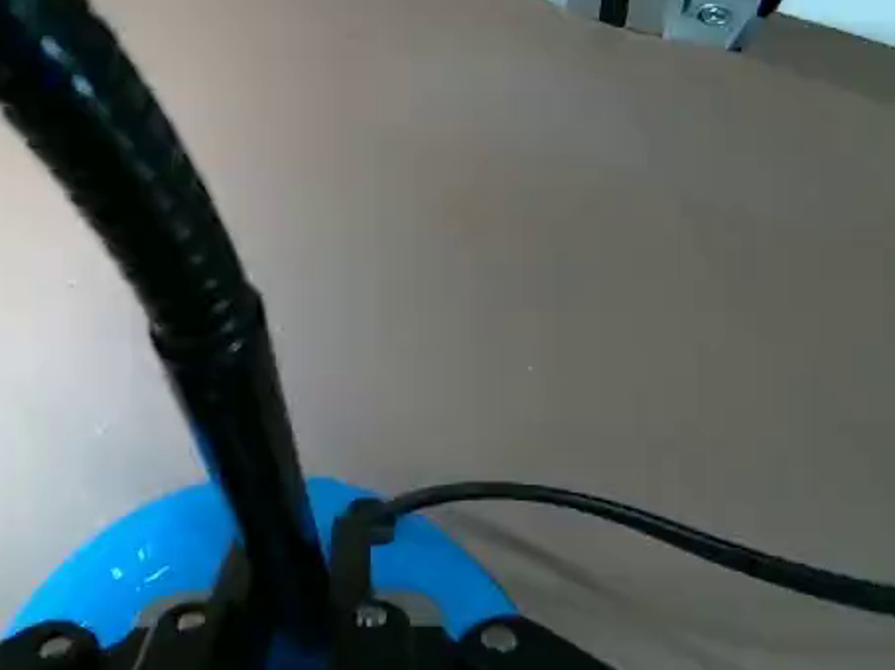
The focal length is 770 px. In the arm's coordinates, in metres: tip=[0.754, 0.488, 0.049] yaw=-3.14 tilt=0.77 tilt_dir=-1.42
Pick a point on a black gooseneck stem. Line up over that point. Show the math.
Black gooseneck stem: pixel (209, 320)
Where the gripper would land: (307, 550)
Gap right in the picture ≈ 0.010 m (measured parallel to the ground, though from here the point appears left of the landing spot)
Gap up in the picture ≈ -0.008 m (measured parallel to the ground, though from here the point appears above the landing spot)
Picture right, in the arm's axes = (cos(yaw), sin(yaw)) = (cos(-3.14), sin(-3.14)) = (-1.000, -0.002)
Picture up, in the arm's axes = (-sin(yaw), cos(yaw)) = (0.002, -1.000)
Move = gap right × picture right + gap up × picture up = 0.010 × (-1.000, -0.002) + (-0.008) × (0.002, -1.000) = (-0.010, 0.008) m
New position = tip + move = (0.754, 0.488) + (-0.010, 0.008) = (0.744, 0.496) m
Distance to move = √((-0.010)² + 0.008²) = 0.013 m
Already lined up (within 0.02 m)? 0.013 < 0.02, so yes
